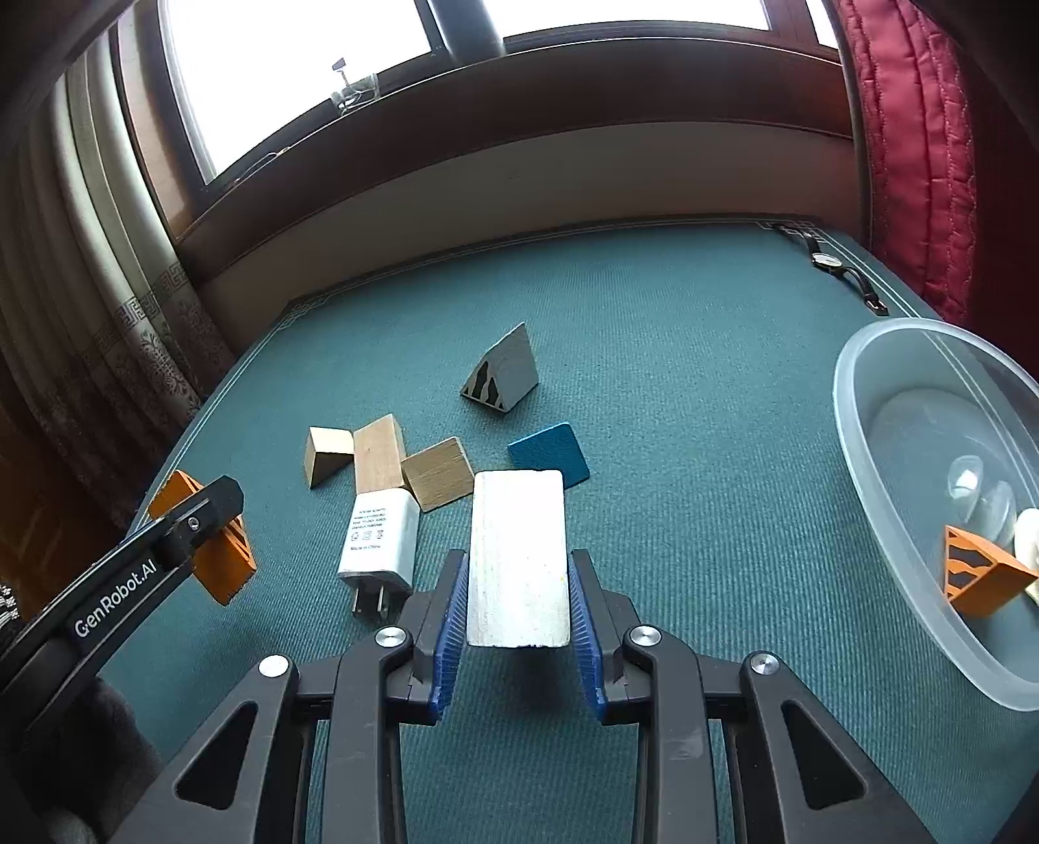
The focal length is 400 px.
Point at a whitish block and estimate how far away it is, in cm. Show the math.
Location: (517, 546)
Edges: (470, 559), (566, 558)
Apparent size = √((566 - 470)² + (559 - 558)²) = 96 px
Physical size ≈ 2.9 cm
Depth = focal length × physical size / apparent size = 400 × 2.9 / 96 = 12.1 cm
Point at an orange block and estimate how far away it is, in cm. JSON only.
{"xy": [225, 563], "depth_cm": 13.1}
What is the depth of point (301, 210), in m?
0.418
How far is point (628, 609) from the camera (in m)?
0.087
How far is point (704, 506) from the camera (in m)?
0.153
